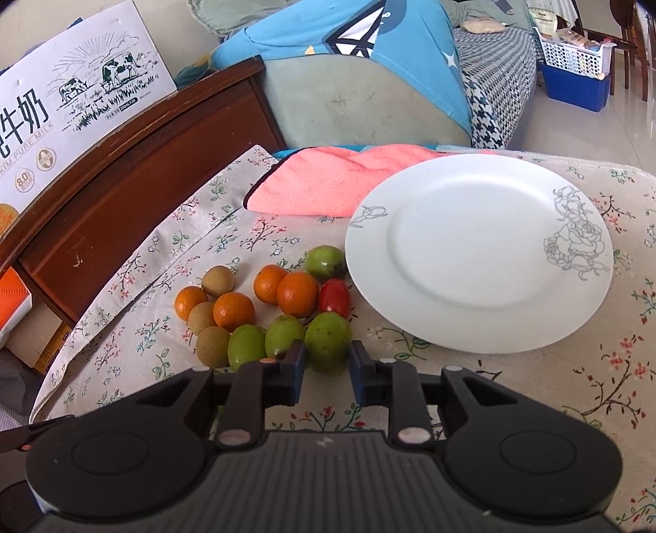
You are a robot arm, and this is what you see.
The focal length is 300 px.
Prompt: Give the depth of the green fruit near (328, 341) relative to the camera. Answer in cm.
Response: Close to 15 cm.

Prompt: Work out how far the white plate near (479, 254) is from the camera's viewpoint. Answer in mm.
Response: 194 mm, roughly.

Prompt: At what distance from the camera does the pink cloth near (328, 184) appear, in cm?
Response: It's about 30 cm away.

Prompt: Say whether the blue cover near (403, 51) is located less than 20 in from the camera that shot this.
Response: yep

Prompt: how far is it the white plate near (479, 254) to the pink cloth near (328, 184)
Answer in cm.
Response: Roughly 17 cm.

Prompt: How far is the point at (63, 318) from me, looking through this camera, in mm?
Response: Its depth is about 297 mm.

